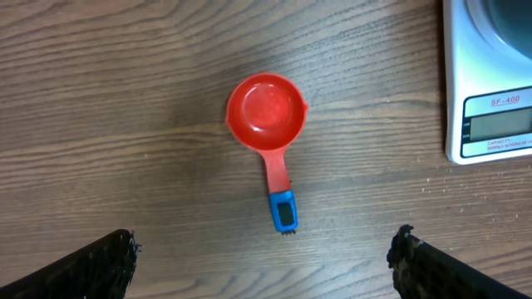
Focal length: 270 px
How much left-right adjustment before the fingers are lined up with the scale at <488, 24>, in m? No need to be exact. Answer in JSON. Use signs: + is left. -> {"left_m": -0.16}
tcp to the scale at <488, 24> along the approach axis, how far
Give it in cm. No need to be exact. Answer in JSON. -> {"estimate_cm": 15}
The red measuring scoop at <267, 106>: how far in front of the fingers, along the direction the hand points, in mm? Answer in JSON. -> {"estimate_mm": 163}
